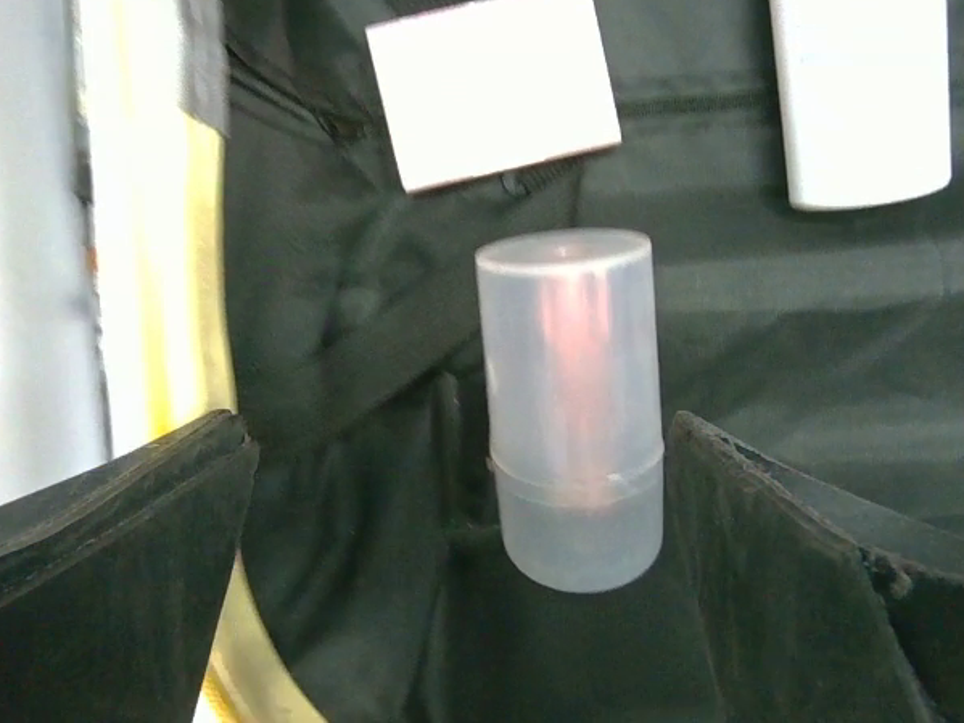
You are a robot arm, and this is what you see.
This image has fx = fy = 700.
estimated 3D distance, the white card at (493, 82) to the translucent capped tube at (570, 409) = 11.1 cm
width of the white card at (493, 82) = 7.4 cm
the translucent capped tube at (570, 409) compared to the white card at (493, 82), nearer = the translucent capped tube
